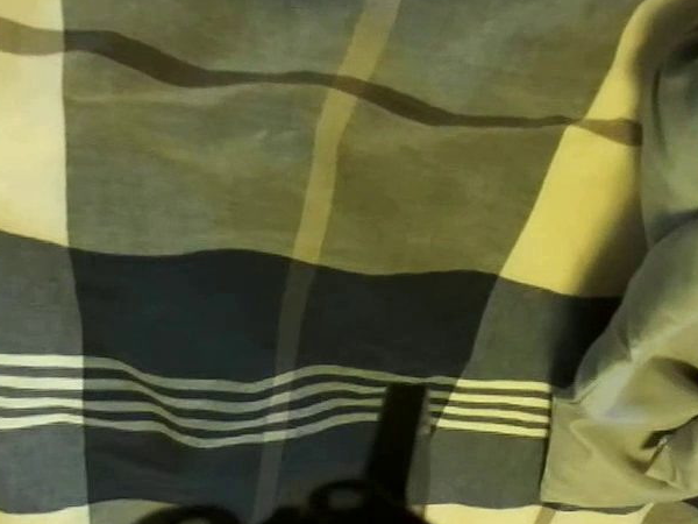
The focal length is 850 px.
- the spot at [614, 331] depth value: 11.8 inches
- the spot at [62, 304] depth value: 12.5 inches
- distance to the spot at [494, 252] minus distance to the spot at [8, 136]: 1.7 inches
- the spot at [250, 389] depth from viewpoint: 14.0 inches
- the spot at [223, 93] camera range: 10.3 inches
